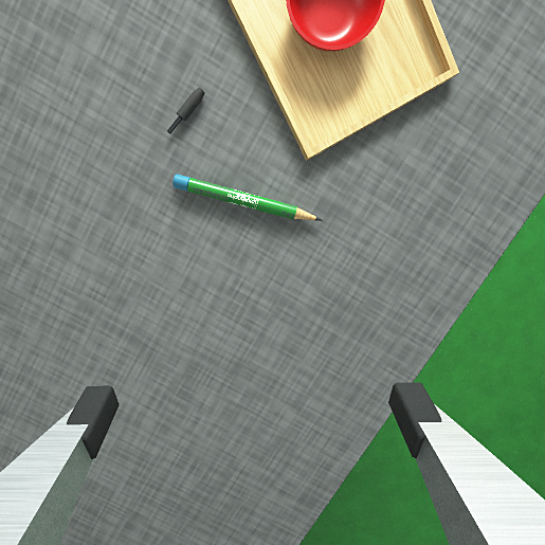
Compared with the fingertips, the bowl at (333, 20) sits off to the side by 7.0 cm to the right.
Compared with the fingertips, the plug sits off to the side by 6.2 cm to the left.
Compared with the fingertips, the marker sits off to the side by 1.3 cm to the left.
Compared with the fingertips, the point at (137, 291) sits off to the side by 12.1 cm to the left.
